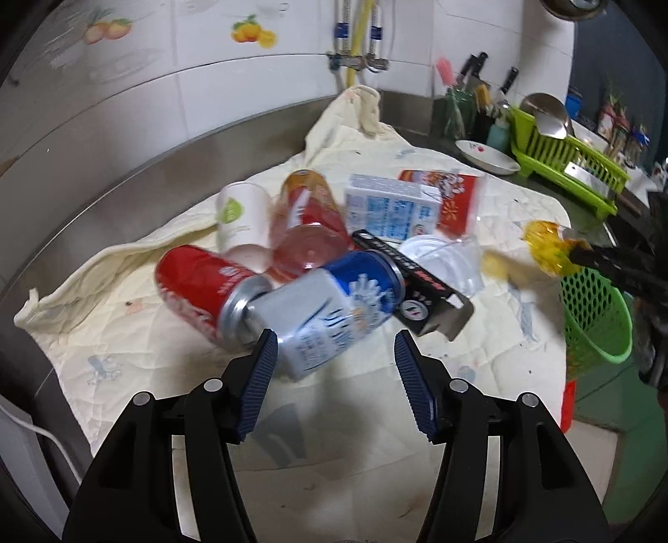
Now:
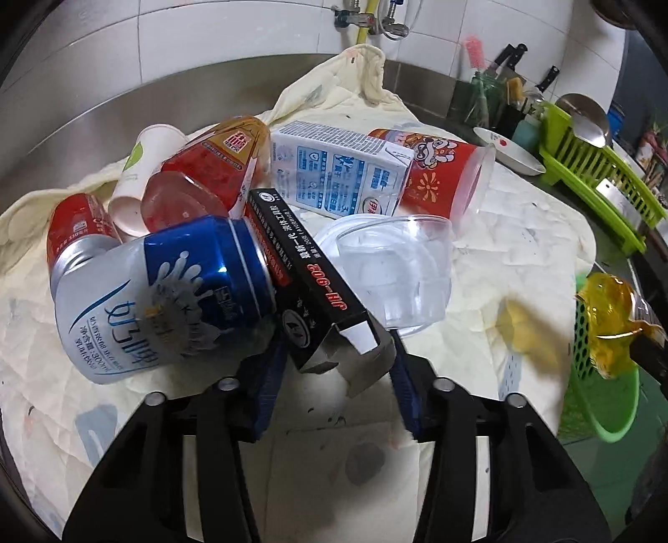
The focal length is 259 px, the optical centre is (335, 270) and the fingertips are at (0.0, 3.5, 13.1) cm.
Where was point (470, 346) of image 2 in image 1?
[497, 304]
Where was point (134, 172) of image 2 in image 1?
[243, 224]
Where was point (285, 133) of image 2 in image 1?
[355, 186]
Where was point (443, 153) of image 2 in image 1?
[456, 187]
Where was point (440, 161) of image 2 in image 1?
[456, 193]
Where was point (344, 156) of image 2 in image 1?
[401, 200]
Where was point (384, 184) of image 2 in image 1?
[427, 215]
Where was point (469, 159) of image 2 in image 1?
[474, 188]
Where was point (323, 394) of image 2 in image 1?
[431, 345]
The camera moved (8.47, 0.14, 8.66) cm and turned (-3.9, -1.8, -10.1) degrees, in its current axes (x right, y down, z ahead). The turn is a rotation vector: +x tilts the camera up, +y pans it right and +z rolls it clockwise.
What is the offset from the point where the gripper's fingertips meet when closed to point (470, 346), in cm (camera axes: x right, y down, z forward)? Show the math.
Match in image 1: (497, 304)
Lens distortion: too large to triangulate
Depth ≈ 14.7 cm
Right of the camera ≈ 8.8 cm
Down from the camera ≈ 5.0 cm
From the fingertips = (right, down, depth) - fingertips = (8.8, 5.0, 14.7) - (0.0, 3.5, 13.1) = (8.8, 1.5, 1.6) cm
Between the fingers? no
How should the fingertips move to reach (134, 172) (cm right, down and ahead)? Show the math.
Match in image 1: (243, 224)
Lens distortion: too large to triangulate
Depth ≈ 14.1 cm
Right of the camera ≈ -15.3 cm
Down from the camera ≈ -7.4 cm
From the fingertips = (right, down, depth) - fingertips = (-15.3, -7.4, 14.1) - (0.0, 3.5, 13.1) = (-15.3, -10.9, 1.0) cm
Between the fingers? no
